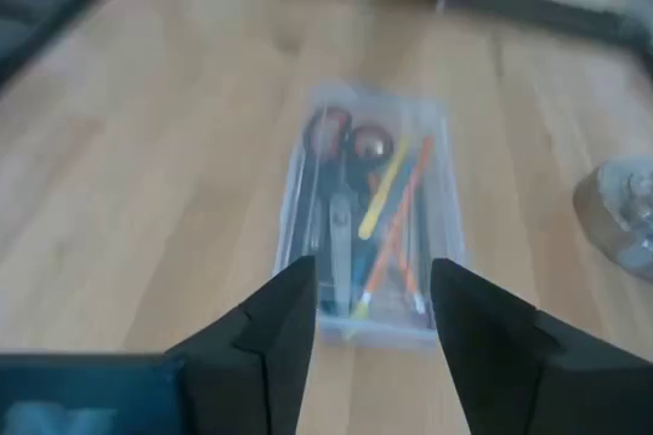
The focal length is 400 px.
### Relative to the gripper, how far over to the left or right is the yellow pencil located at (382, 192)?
0.027 metres to the right

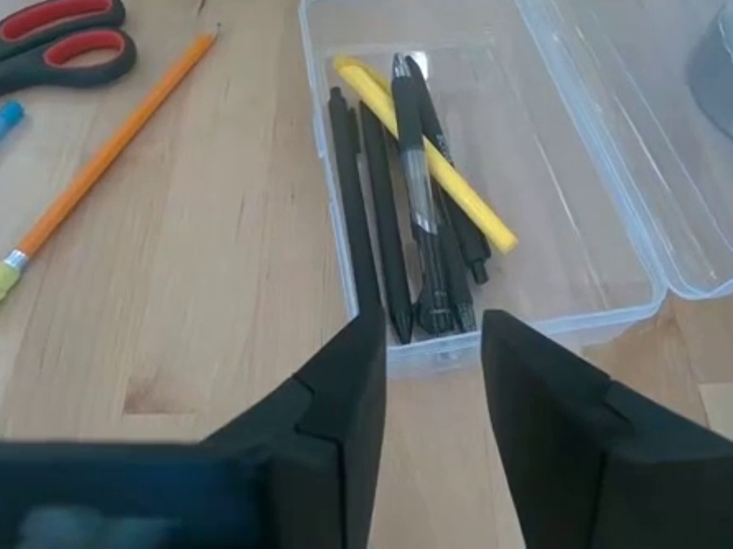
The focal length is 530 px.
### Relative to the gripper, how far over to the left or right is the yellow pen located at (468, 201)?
0.026 metres to the right

